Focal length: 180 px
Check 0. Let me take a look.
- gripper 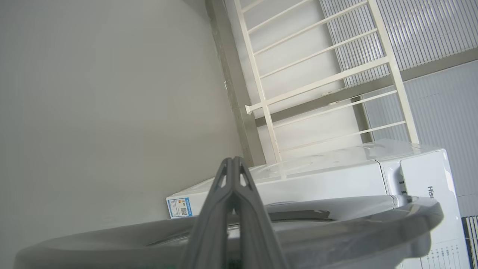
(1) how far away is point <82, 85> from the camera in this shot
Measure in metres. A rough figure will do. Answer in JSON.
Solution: {"value_m": 0.50}
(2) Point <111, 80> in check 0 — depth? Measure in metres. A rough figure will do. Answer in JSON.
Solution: {"value_m": 0.57}
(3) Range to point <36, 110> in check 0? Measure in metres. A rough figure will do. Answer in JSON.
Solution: {"value_m": 0.40}
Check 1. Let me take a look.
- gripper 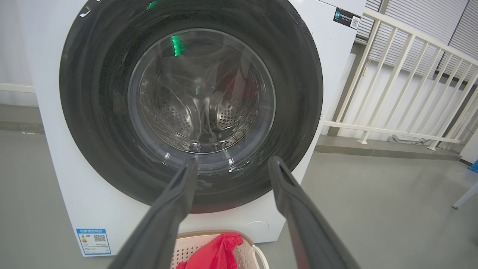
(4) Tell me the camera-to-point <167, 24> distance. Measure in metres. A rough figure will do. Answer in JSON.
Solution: {"value_m": 0.27}
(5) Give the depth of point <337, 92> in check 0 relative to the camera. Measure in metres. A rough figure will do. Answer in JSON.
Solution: {"value_m": 1.13}
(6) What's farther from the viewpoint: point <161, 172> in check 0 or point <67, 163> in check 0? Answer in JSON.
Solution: {"value": "point <161, 172> in check 0"}
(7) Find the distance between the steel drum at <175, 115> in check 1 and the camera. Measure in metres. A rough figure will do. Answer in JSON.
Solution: {"value_m": 0.38}
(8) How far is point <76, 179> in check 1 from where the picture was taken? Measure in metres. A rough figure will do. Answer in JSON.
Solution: {"value_m": 0.35}
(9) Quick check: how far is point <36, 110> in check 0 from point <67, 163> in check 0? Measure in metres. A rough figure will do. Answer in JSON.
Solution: {"value_m": 0.14}
